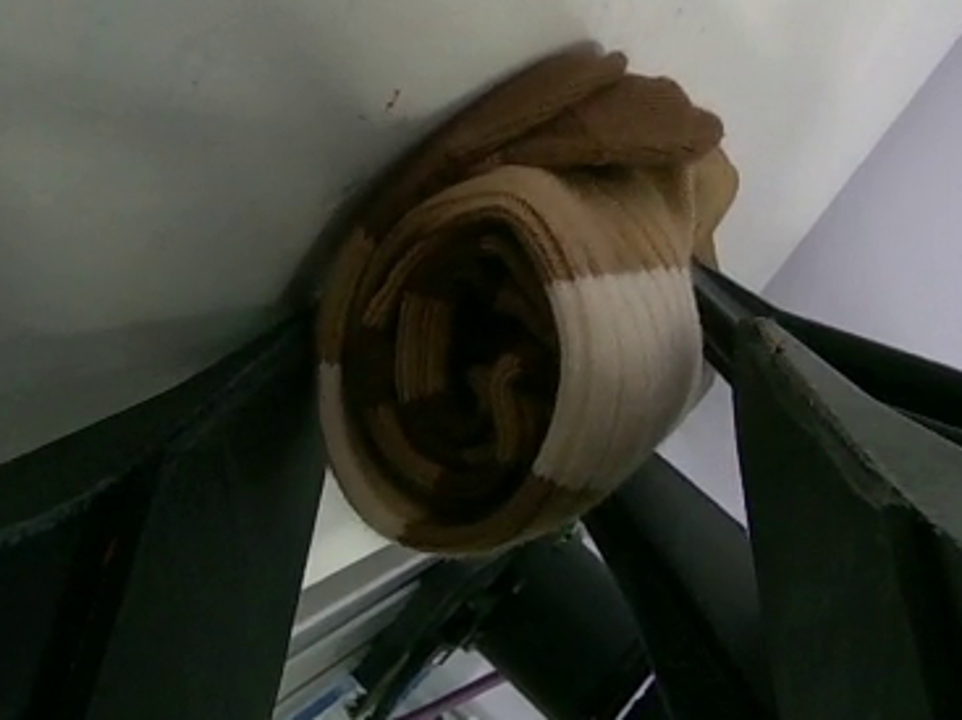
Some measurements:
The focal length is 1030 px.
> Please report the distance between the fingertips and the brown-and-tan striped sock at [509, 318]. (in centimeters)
around 1.7 cm
